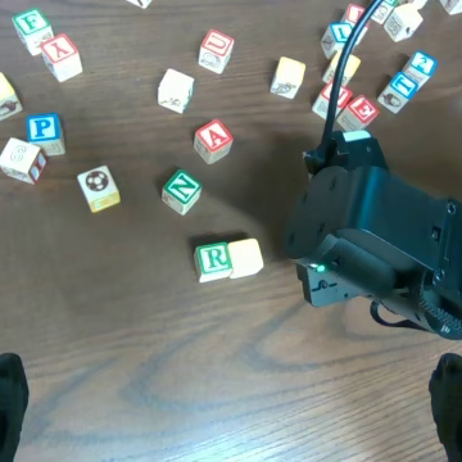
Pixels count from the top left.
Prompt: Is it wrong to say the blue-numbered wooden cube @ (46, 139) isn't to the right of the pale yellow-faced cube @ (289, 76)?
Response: no

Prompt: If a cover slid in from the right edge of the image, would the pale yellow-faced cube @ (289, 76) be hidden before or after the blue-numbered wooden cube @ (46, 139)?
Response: before

